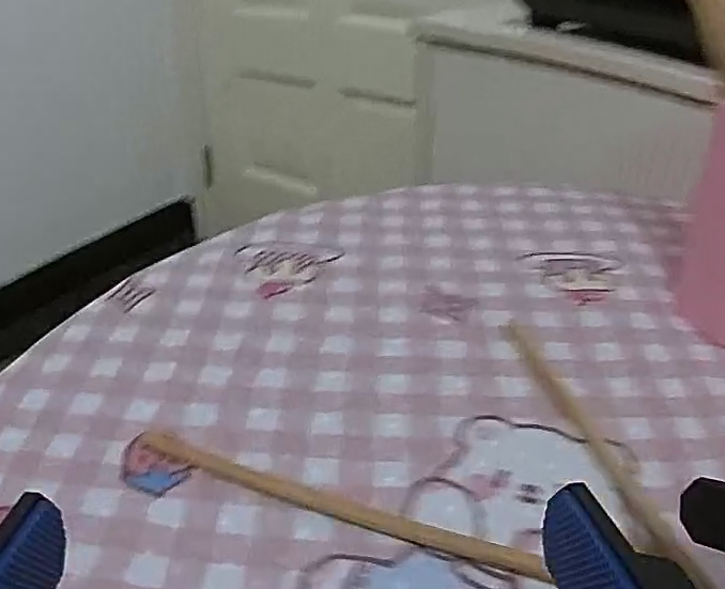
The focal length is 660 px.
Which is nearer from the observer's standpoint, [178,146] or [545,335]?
[545,335]

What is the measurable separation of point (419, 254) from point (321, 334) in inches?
3.39

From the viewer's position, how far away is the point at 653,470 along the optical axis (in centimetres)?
21.9

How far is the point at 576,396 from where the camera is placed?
25.4 cm

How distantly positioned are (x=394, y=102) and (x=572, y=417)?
3.682 feet

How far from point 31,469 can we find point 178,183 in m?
1.663

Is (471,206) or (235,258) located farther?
(471,206)

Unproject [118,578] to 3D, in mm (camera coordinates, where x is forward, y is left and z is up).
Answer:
(177, 73, -86)

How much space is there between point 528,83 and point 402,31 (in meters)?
0.690

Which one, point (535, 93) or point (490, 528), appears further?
point (535, 93)

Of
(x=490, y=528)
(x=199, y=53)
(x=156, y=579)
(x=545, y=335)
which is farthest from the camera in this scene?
(x=199, y=53)

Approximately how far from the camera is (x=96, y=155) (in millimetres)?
1540

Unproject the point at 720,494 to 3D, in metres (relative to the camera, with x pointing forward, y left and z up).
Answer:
(0.144, -0.091, -0.049)

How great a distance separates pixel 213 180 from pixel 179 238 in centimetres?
22.0

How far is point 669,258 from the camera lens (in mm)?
351

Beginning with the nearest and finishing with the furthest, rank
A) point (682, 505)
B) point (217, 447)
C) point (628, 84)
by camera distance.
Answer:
1. point (682, 505)
2. point (217, 447)
3. point (628, 84)

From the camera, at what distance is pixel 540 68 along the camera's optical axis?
1.847ft

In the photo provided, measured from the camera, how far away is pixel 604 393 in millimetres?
255

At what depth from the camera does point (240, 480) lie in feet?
0.698

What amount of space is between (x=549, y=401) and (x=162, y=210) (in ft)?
5.428

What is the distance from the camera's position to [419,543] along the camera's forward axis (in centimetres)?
19.4

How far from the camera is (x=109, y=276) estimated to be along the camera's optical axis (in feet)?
5.437

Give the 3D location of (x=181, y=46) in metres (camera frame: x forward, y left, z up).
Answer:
(1.567, 0.453, 0.639)
